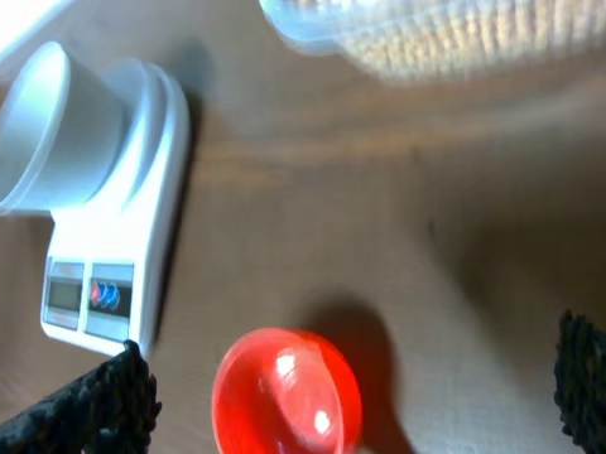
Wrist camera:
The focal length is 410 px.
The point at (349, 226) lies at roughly 20 centimeters from the camera.
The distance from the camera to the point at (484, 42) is 15 centimeters.
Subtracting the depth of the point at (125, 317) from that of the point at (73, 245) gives 7 centimeters.
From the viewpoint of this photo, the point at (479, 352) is 15 centimeters away.
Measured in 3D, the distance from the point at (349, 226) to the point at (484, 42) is 10 centimeters.
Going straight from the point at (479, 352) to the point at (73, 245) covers 32 centimeters.
